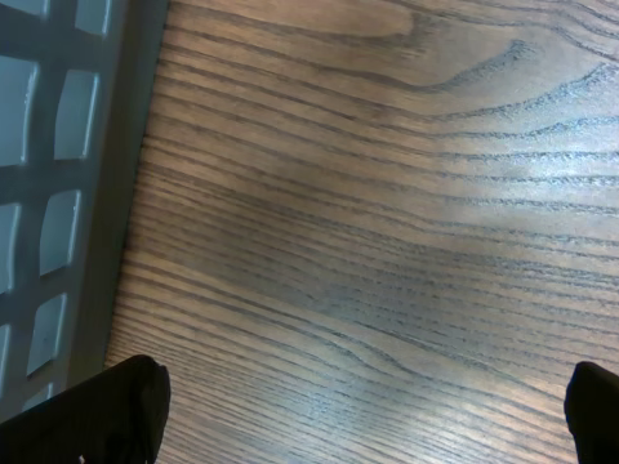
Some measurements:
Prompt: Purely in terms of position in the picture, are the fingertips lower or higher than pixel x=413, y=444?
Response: In the picture, the fingertips appear higher than pixel x=413, y=444.

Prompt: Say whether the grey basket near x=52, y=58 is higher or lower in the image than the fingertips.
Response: The grey basket near x=52, y=58 is higher in the image.

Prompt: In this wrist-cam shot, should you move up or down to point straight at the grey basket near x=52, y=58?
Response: Up, in its own frame.

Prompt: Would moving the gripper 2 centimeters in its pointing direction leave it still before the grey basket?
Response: Yes.

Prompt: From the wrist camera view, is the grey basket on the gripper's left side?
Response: Yes.

